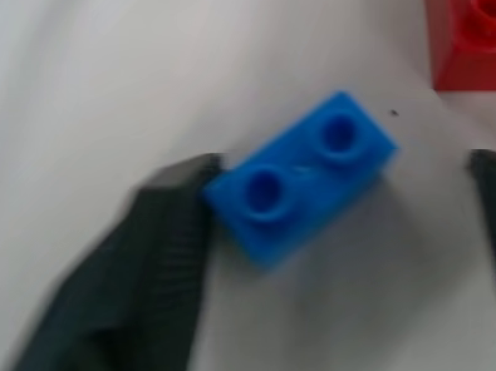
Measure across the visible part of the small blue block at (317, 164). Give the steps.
True size ≈ 3.3 cm
Endpoints: (231, 233), (373, 121)
Size in pixels = √((373 − 231)² + (233 − 121)²) = 181 px
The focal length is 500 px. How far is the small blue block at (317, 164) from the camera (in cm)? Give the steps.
Distance = focal length × true size / size in pixels = 500 × 3.3 / 181 = 9.1 cm
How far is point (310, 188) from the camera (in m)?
0.089
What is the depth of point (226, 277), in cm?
10.0
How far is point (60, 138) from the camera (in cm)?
11.0
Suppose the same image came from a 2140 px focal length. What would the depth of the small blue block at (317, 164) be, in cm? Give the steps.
Distance = focal length × true size / size in pixels = 2140 × 3.3 / 181 = 39.0 cm
